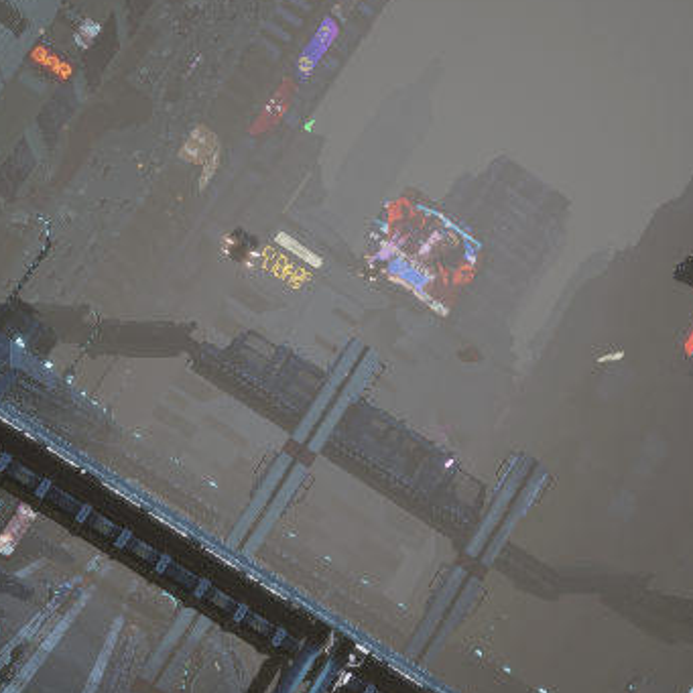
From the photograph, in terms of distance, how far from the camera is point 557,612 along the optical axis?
80.1 metres

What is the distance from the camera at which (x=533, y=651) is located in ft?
253

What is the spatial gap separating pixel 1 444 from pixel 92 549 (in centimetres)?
6102

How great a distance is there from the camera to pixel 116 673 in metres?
34.5

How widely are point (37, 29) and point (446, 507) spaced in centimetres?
4485

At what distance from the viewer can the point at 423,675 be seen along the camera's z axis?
20.3 metres

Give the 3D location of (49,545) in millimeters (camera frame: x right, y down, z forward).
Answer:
(-19364, 12976, 38636)

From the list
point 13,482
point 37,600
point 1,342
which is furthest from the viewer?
point 37,600

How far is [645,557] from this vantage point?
78.0m

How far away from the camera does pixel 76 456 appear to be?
1814cm

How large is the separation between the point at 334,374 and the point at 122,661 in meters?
24.1

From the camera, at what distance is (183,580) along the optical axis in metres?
17.5

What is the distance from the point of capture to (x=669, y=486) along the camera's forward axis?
80.4 meters

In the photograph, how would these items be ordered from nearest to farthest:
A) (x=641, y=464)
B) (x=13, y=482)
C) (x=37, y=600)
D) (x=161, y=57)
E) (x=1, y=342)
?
(x=13, y=482) < (x=1, y=342) < (x=37, y=600) < (x=161, y=57) < (x=641, y=464)

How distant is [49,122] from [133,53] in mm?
21855

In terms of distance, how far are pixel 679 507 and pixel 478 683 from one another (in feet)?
120

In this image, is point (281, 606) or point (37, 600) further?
point (37, 600)

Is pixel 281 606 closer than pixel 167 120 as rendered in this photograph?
Yes

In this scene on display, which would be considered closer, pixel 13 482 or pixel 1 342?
pixel 13 482

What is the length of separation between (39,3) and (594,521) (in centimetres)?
7580

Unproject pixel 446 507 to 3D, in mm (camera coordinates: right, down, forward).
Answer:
(6646, 11402, 45478)

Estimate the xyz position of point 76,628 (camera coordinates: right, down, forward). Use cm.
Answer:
(-1914, 2001, 4144)

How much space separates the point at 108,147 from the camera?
6605 cm
